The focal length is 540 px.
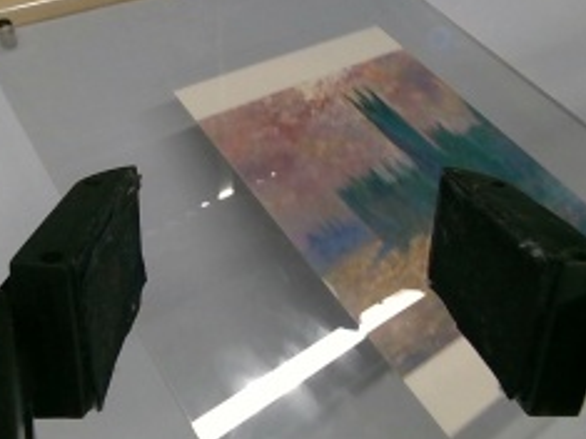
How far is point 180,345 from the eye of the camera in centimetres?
22.0

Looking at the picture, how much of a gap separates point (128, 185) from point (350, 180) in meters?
0.203

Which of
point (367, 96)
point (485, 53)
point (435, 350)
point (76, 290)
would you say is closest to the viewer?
point (76, 290)

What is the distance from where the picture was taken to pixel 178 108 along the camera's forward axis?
0.274 meters

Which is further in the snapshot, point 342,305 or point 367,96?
point 367,96

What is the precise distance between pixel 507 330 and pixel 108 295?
0.059 meters

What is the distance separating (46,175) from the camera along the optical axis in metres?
0.234

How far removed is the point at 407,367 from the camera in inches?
9.71

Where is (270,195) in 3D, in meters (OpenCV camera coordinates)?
(-0.012, -0.012, 0.267)

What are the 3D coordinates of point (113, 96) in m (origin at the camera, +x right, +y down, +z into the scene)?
(-0.091, -0.062, 0.264)

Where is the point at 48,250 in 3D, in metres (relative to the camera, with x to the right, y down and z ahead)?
(-0.033, 0.004, 0.070)

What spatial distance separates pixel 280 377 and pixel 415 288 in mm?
83

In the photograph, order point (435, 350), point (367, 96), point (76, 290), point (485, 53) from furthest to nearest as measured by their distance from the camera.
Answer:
point (485, 53)
point (367, 96)
point (435, 350)
point (76, 290)

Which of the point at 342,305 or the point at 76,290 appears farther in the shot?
the point at 342,305

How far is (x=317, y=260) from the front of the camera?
0.845 ft

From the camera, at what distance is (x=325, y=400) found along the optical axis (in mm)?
228

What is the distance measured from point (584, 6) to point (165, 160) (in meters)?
0.381

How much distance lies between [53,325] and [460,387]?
0.720ft

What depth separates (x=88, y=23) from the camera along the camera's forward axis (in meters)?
0.280

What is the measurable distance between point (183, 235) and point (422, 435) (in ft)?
0.439

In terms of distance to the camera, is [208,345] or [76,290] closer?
[76,290]

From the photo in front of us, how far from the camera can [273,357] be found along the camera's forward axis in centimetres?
22.9

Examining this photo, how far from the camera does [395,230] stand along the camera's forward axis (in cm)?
27.9
